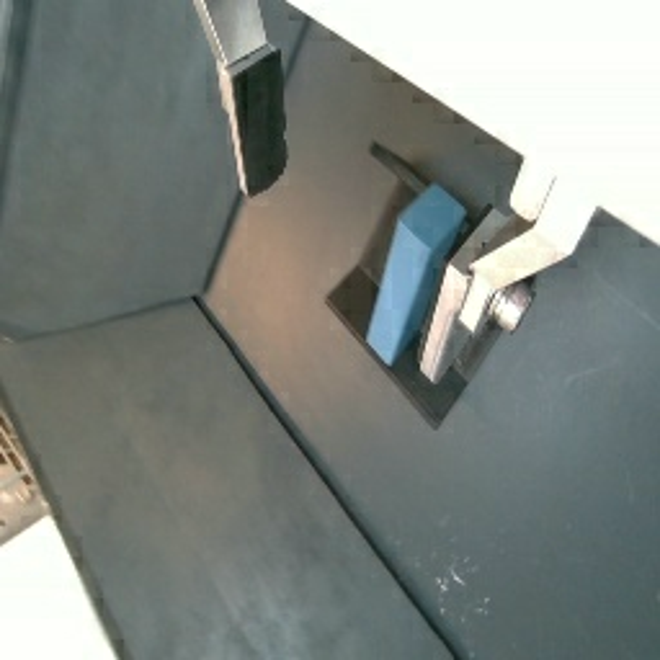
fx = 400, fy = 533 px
Out of pixel (457, 367) and pixel (88, 589), closest to the camera is pixel (457, 367).
Taking depth into account, pixel (163, 364) and pixel (302, 460) are 173 mm apart.
The camera depth at pixel (457, 627) is 345 mm.
Going straight from pixel (457, 627) to pixel (210, 143) covers 406 mm.
Along the camera's viewing axis, pixel (210, 143) is 395 mm out.
Out of pixel (344, 50) and pixel (163, 364), closest to the camera is pixel (344, 50).
